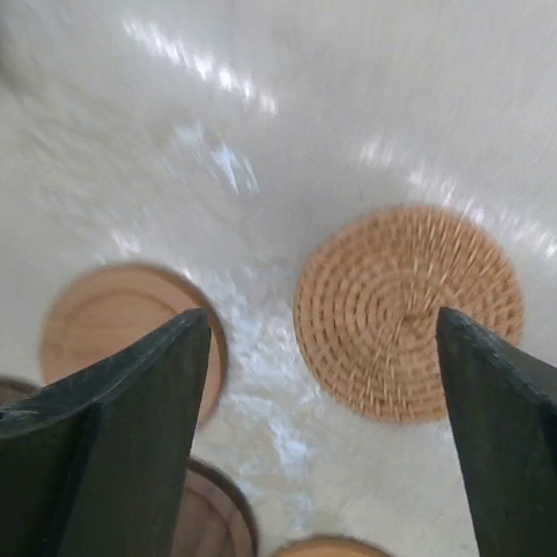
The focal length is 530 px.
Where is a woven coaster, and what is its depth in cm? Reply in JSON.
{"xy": [372, 292], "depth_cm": 23.7}
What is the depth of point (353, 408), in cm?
24.4
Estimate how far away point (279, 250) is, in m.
0.24
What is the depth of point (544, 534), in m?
0.08
